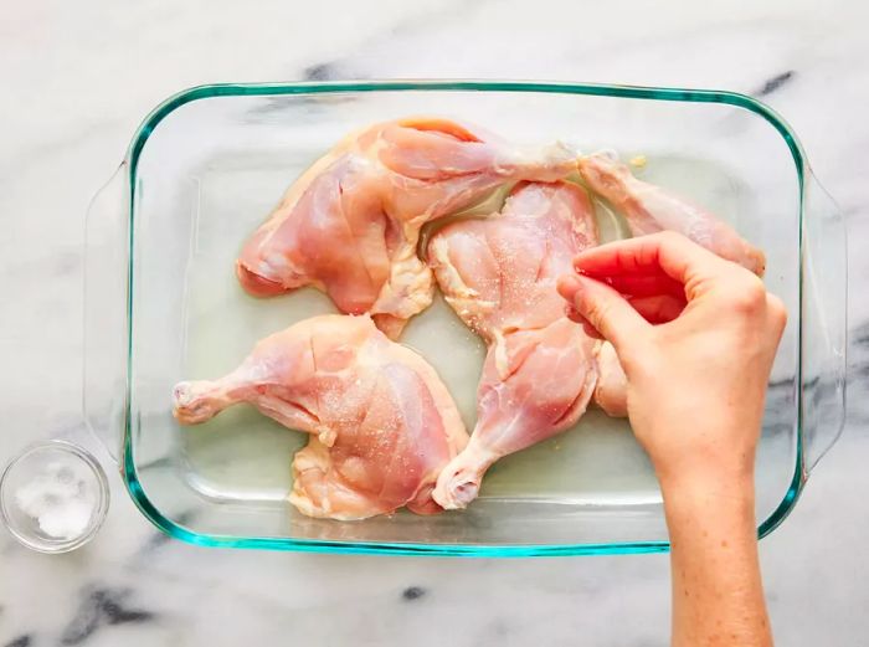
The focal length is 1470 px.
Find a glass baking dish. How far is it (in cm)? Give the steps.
Pixel: (531, 491)
Endpoints: (91, 323), (842, 298)
Size in the image = √((842 − 91)² + (323 − 298)²) = 751 px
Real size ≈ 38.0 cm
Distance from the camera = focal length × real size ÷ size in the image = 1470 × 38.0 ÷ 751 = 74.4 cm
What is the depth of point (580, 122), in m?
0.73
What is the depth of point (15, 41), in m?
0.76
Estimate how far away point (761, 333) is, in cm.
59.1
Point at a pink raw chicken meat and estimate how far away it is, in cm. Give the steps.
Pixel: (382, 212)
Endpoints: (246, 287), (556, 145)
Size in the image = √((556 − 246)² + (287 − 145)²) = 341 px
Real size ≈ 17.0 cm
Distance from the camera = focal length × real size ÷ size in the image = 1470 × 17.0 ÷ 341 = 73.3 cm
